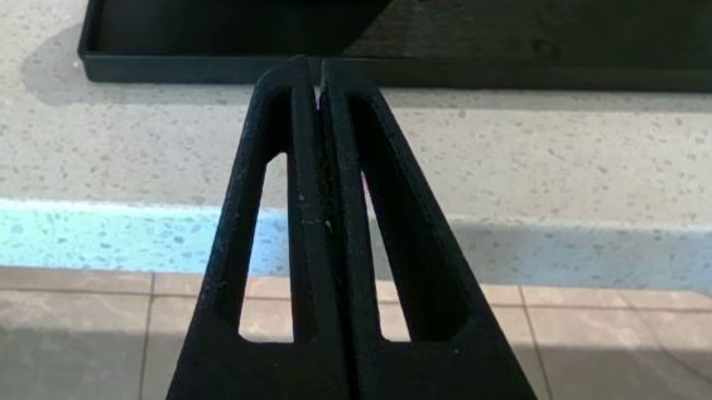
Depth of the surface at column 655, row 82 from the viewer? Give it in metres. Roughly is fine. Around 0.42m.
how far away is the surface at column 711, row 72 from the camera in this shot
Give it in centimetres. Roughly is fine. Roughly 42cm.
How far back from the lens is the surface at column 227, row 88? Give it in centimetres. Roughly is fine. Around 39cm.
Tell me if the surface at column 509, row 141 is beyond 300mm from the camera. Yes.
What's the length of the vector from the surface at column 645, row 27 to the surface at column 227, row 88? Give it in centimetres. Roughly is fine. Close to 23cm.
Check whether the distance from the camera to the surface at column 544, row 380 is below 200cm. Yes.
